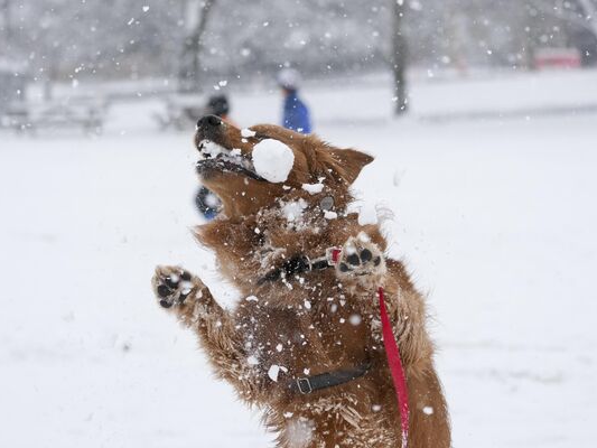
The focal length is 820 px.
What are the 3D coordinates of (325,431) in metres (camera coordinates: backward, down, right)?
(-3.05, 0.77, 0.10)

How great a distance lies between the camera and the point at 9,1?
113 feet

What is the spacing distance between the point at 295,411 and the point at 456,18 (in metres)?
43.8

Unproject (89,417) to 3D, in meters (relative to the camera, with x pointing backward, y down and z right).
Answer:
(-5.31, 1.25, -1.36)

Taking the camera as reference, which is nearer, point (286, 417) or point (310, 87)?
point (286, 417)

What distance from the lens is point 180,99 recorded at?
2661cm

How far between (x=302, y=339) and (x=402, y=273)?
541 mm

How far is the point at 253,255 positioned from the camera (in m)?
3.29

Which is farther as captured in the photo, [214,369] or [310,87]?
[310,87]

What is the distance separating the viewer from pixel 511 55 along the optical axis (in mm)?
48555

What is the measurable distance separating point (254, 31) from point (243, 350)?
37.7 metres

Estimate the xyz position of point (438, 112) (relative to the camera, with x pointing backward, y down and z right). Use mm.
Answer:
(-29686, -4020, 5049)

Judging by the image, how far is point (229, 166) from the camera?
129 inches

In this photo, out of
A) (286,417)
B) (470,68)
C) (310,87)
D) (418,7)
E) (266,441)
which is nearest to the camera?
(286,417)

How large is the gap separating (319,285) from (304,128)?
567 centimetres

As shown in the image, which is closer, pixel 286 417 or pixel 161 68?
pixel 286 417

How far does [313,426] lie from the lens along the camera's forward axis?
121 inches

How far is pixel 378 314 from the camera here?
3.13m

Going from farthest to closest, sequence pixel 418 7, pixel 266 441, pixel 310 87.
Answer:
pixel 310 87, pixel 418 7, pixel 266 441

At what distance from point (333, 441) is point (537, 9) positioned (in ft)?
110

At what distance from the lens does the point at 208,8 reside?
28.4 metres

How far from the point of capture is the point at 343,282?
309 cm

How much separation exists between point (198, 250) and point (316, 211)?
6291mm
